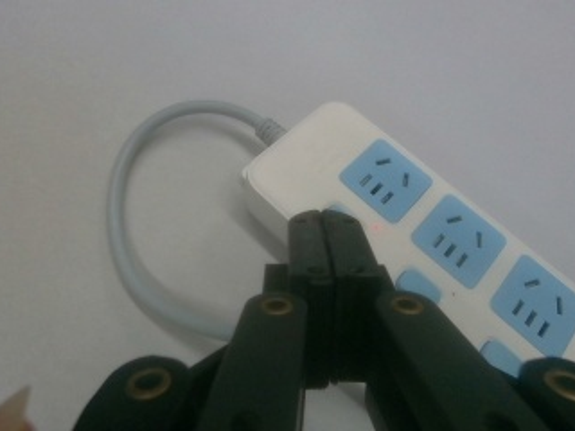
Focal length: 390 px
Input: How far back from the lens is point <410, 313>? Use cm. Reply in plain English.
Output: Around 6.9 cm.
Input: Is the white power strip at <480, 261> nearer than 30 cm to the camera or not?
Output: yes
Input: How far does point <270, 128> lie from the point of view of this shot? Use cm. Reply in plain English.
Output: Depth: 19.8 cm.
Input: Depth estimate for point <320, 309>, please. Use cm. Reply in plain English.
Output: Its depth is about 7.9 cm.
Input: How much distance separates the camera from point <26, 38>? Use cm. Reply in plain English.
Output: It's 23.2 cm away.
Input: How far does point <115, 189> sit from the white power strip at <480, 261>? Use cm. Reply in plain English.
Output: ~17.4 cm
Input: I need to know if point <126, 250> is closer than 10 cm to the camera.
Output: no
